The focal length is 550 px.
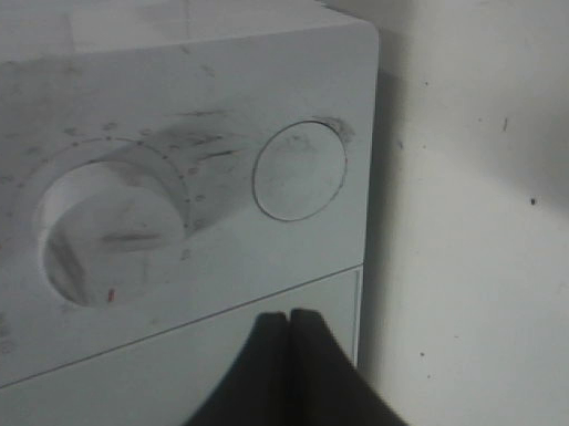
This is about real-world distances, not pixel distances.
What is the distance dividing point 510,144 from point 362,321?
128 millimetres

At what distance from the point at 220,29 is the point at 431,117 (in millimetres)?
77

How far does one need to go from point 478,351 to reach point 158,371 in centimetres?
11.1

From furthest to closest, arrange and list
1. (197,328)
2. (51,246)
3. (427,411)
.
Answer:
(427,411) > (197,328) > (51,246)

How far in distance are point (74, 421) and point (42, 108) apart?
10.4 centimetres

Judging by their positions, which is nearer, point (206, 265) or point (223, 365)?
point (206, 265)

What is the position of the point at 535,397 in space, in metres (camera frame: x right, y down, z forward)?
(0.079, 0.058, 0.175)

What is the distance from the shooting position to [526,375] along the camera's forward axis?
17.7 cm

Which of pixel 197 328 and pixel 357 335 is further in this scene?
pixel 357 335

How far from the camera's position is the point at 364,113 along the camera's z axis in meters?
0.186

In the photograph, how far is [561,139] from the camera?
0.481ft

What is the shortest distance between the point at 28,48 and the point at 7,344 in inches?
3.23

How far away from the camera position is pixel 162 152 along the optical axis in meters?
0.156

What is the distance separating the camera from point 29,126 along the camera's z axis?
13.8 centimetres

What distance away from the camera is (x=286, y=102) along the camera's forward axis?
169 mm

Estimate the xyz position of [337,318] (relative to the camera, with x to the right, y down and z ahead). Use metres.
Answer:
(0.021, 0.042, 0.223)

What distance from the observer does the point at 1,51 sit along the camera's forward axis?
0.448 ft

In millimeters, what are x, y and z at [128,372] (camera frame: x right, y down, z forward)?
(-51, 53, 184)

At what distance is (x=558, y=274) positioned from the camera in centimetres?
15.7

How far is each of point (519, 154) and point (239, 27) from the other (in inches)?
3.52

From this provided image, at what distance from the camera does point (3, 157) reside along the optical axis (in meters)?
0.138

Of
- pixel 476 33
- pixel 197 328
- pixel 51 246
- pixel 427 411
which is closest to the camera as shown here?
pixel 51 246

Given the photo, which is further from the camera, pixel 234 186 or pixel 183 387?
pixel 183 387
